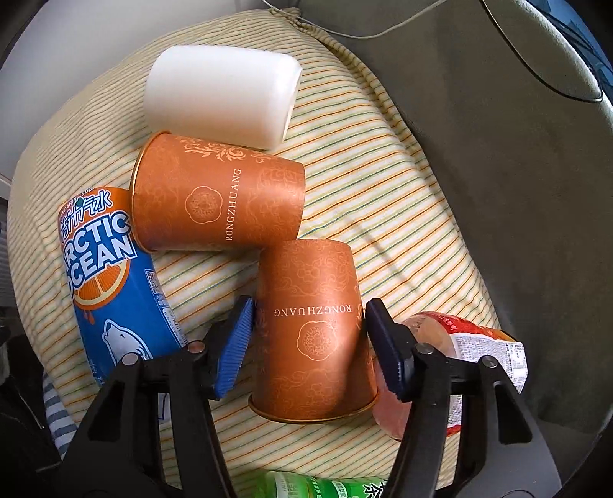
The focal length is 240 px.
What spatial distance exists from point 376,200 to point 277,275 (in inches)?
4.12

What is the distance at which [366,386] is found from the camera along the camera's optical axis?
0.294ft

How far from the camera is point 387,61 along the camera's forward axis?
0.618 feet

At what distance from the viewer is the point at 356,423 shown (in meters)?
0.139

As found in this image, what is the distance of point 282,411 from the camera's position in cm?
7.9

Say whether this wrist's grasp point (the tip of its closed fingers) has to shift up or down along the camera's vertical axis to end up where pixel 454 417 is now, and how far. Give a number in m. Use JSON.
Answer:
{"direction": "down", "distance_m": 0.049}

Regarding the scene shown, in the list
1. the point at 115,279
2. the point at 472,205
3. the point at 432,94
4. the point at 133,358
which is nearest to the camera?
the point at 133,358

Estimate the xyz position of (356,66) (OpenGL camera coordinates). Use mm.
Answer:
(54, 196, -204)

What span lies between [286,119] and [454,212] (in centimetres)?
19.1

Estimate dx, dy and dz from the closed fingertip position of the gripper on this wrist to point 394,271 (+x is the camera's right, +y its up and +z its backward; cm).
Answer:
(6.3, 1.6, -3.6)

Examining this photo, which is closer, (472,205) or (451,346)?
(451,346)

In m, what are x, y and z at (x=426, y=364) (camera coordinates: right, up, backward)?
(0.040, -0.041, -0.065)

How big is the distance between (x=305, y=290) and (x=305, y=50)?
0.832 feet

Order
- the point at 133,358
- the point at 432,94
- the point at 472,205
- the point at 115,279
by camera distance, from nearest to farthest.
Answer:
the point at 133,358
the point at 115,279
the point at 432,94
the point at 472,205

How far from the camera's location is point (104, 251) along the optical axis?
83 mm

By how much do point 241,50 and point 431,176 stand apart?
19.8cm

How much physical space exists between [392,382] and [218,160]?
0.383ft

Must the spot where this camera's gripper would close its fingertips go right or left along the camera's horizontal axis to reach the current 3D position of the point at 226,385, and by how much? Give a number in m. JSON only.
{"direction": "left", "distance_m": 0.030}

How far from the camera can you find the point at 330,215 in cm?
16.5

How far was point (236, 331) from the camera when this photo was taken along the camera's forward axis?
0.288 feet

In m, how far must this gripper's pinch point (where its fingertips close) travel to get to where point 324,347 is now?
0.040

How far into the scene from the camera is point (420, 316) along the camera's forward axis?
125mm

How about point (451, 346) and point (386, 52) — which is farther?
point (386, 52)

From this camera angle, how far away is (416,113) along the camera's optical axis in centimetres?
19.9

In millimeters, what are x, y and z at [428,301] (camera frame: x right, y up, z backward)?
(96, -46, -166)

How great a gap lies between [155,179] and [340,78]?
206 mm

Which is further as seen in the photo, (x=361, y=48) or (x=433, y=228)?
(x=361, y=48)
